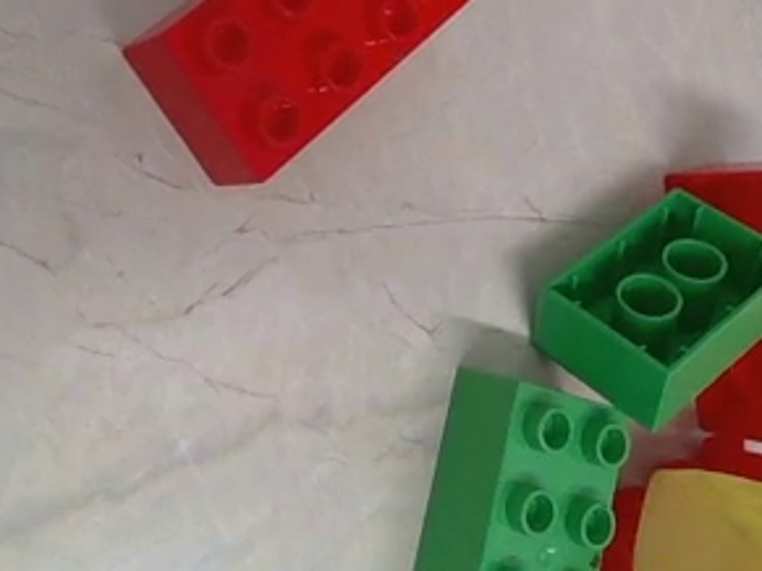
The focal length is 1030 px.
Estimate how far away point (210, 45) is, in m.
0.173
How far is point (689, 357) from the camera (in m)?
0.200
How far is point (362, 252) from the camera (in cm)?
21.0
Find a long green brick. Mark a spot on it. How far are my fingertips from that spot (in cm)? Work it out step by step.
Where the fingertips would meet: pixel (247, 528), depth ≈ 9.3 cm
Long green brick: pixel (519, 522), depth ≈ 19.5 cm
Ahead = object depth - fingertip depth = 19.5 - 9.3 = 10.2 cm
Right of the fingertips ≈ 5.3 cm
Down from the fingertips ≈ 3.8 cm
Straight-line distance = √(ahead² + right² + down²) = √(10.2² + 5.3² + 3.8²) = 12.1 cm
